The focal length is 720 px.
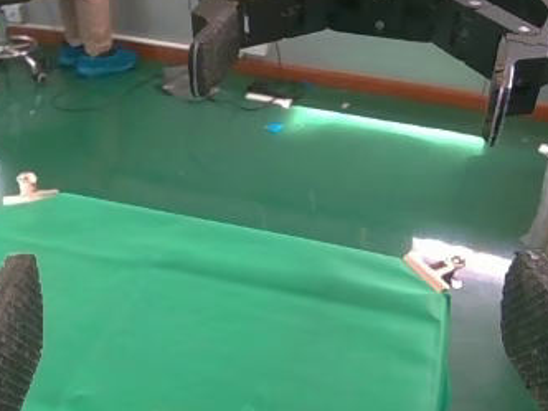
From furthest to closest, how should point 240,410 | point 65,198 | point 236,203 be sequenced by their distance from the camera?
1. point 236,203
2. point 65,198
3. point 240,410

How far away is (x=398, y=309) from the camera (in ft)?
2.666

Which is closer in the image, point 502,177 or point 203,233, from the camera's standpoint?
point 203,233

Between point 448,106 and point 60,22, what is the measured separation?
2034 mm

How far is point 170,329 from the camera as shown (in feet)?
2.490

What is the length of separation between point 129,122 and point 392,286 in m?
2.400

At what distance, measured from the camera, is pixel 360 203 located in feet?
8.352

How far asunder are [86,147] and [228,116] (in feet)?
2.100

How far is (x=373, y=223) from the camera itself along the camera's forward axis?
8.041 ft

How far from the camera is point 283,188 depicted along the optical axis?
2.614 metres

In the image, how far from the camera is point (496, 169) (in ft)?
9.276

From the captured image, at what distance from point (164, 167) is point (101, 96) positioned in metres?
0.772

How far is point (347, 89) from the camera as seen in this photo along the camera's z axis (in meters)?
3.458

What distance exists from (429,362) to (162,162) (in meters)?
2.141

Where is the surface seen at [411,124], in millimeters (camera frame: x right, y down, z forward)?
(589, -346, 3160)

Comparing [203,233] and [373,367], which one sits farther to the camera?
[203,233]

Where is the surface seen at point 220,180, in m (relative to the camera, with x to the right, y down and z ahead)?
(-0.202, -0.090, 2.665)

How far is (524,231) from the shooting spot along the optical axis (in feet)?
8.012

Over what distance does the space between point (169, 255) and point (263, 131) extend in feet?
7.170

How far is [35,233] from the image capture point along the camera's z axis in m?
0.900

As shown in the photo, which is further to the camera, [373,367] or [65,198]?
[65,198]

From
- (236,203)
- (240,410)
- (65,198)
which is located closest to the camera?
(240,410)

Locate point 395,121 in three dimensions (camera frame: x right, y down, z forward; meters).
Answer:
(0.521, -0.362, 3.174)
